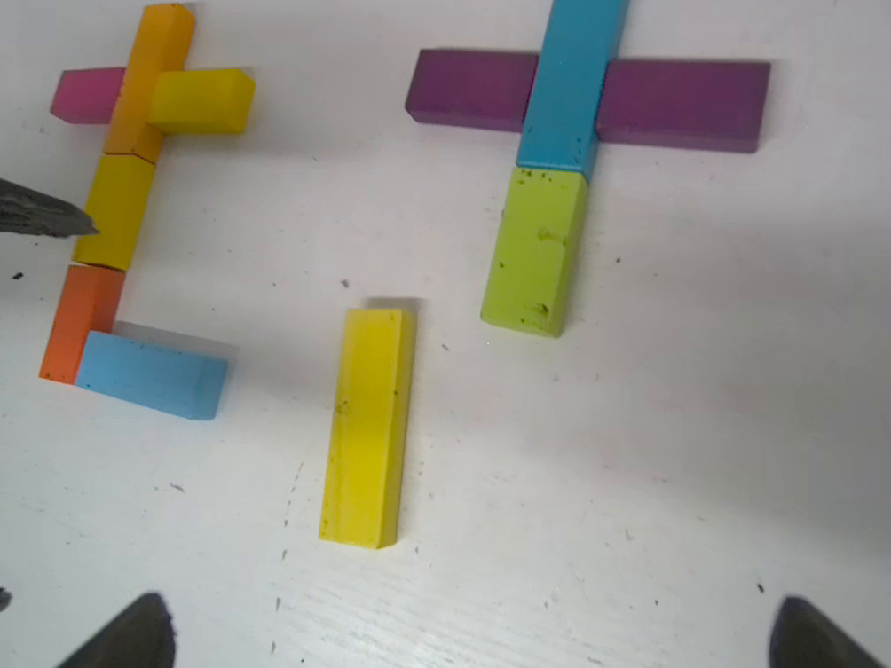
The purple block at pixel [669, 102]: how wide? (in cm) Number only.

3.3

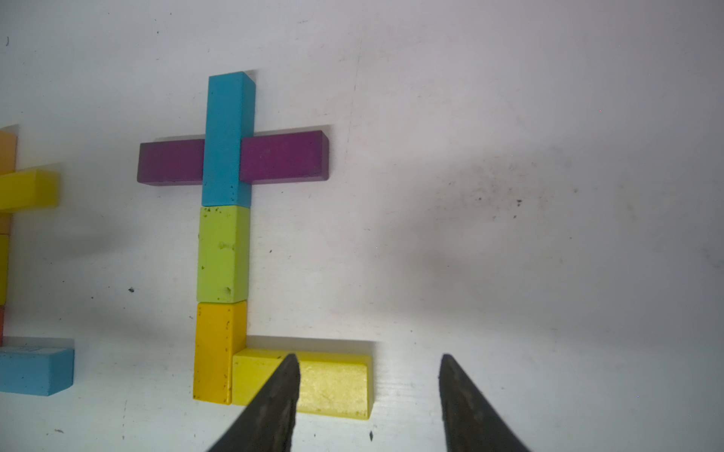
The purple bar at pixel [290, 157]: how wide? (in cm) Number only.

3.0

